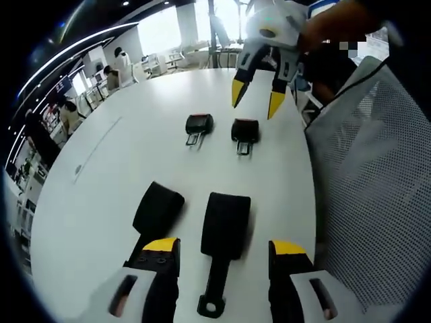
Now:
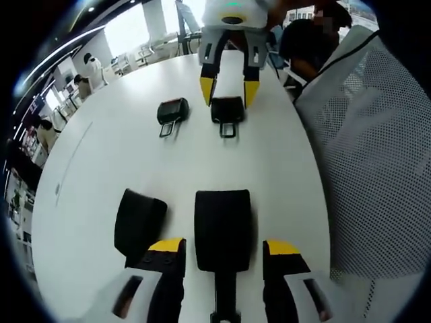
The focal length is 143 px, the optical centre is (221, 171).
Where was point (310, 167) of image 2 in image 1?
[308, 188]
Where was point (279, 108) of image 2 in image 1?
[291, 133]
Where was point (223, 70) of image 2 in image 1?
[247, 90]
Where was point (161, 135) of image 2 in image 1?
[187, 143]
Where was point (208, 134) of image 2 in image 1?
[227, 149]
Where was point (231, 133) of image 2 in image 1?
[245, 151]
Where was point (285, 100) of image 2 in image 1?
[298, 126]
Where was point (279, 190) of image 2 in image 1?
[277, 202]
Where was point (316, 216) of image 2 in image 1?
[306, 228]
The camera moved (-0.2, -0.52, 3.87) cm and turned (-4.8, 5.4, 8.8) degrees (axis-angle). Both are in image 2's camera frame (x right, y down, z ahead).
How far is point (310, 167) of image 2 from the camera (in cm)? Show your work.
Match in image 1: (308, 188)
Lens distortion: too large to triangulate
Estimated depth ≈ 15.7 cm
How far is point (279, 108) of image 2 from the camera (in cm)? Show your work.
Match in image 1: (291, 133)
Lens distortion: too large to triangulate
Estimated depth ≈ 21.7 cm
